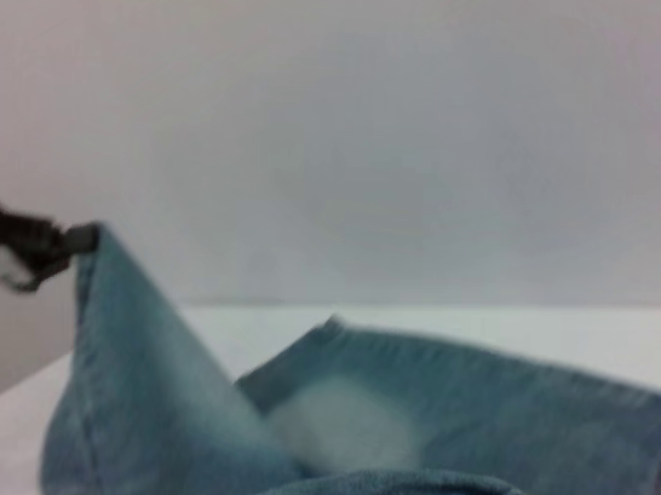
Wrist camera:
What's the distance from my viewpoint to pixel (180, 99)? No need to be exact.
Answer: 70 centimeters
Find which of pixel (441, 131) and pixel (272, 352) lies farther from the camera.
Answer: pixel (272, 352)
What distance is there between pixel (180, 99) and pixel (184, 207)? No need to be exact.
Answer: 14 centimeters
What's the depth of pixel (457, 86) in this frame? No need to be exact.
Answer: 48 centimeters
